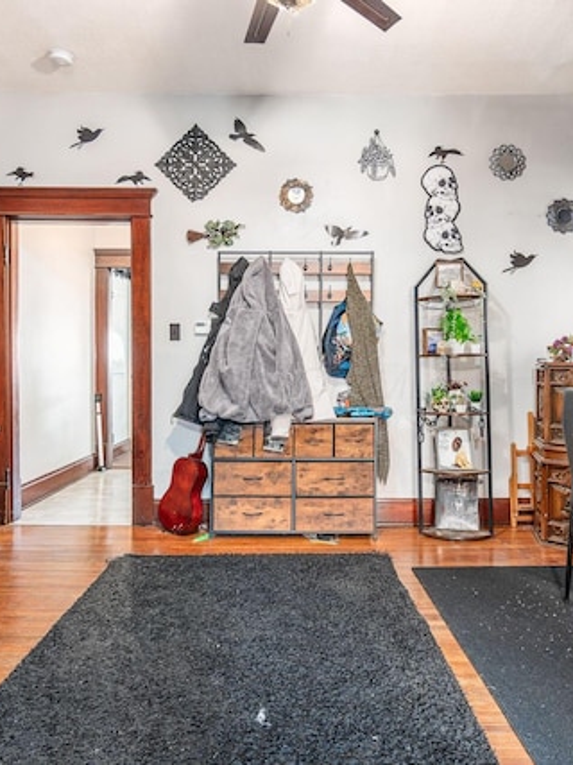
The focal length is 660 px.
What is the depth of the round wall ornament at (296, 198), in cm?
418.4
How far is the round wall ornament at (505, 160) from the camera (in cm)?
422.7
